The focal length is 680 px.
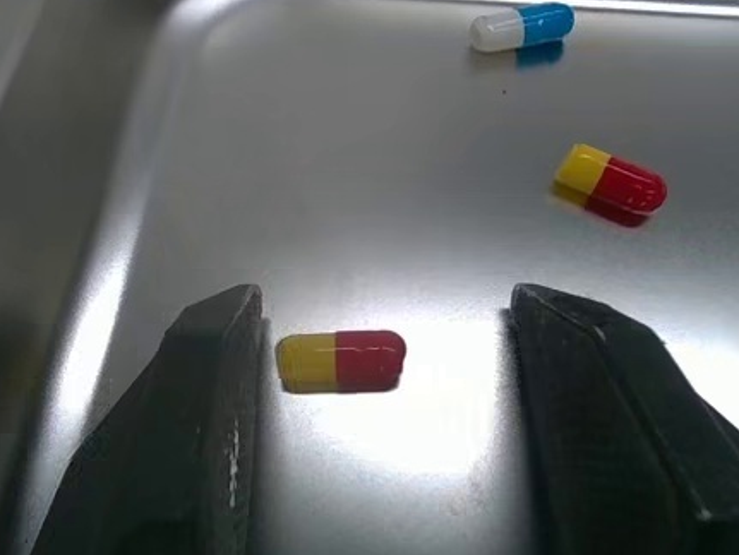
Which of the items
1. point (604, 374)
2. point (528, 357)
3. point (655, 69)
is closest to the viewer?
point (604, 374)

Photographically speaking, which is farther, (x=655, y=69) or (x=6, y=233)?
(x=655, y=69)

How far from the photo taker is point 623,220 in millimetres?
115

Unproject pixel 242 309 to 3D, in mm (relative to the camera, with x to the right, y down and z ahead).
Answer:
(-18, 5, 96)

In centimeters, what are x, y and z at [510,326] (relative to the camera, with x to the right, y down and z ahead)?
(2.2, 0.8, 10.7)

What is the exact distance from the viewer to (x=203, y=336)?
85mm

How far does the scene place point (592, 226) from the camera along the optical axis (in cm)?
11.4

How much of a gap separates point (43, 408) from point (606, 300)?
8.7cm

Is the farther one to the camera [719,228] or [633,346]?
[719,228]

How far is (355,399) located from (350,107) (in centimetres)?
5.6

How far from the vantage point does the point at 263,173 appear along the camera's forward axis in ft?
0.39

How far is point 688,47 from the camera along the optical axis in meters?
0.13

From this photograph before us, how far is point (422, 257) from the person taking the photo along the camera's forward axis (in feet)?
0.37

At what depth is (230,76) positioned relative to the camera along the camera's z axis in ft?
0.42

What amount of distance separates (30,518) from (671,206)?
11.0 cm

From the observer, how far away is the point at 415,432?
0.10m

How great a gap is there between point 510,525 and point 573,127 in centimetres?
7.0

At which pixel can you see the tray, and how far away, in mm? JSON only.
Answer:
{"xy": [36, 86], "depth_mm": 104}
